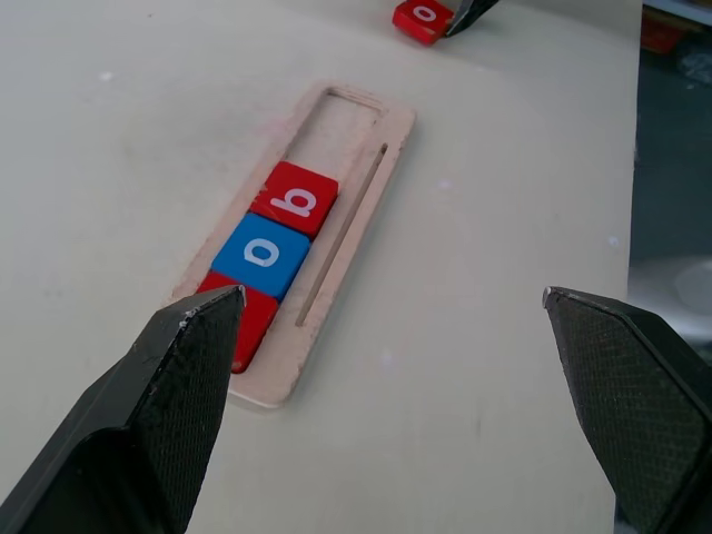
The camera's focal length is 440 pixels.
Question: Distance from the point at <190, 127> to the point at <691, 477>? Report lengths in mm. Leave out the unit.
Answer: 233

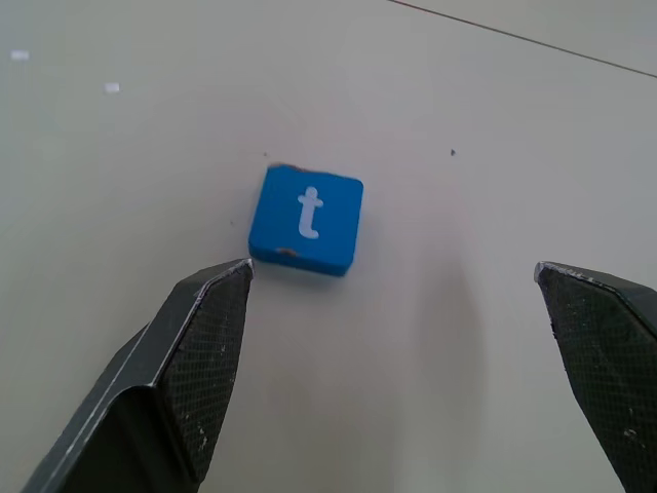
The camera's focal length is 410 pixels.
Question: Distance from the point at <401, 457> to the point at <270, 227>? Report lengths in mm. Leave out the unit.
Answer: 72

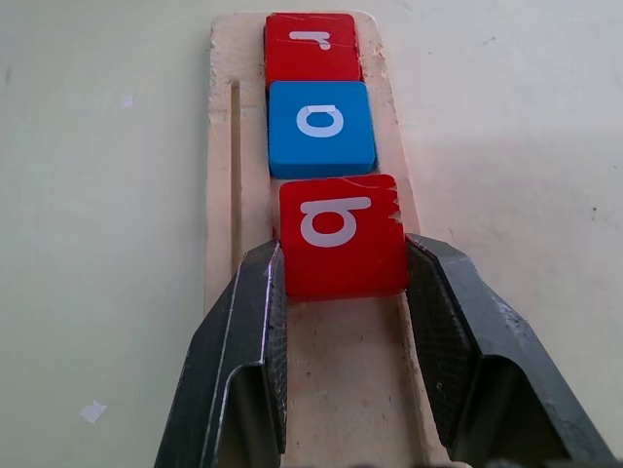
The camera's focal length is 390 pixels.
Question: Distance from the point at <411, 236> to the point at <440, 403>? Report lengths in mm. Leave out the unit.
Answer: 40

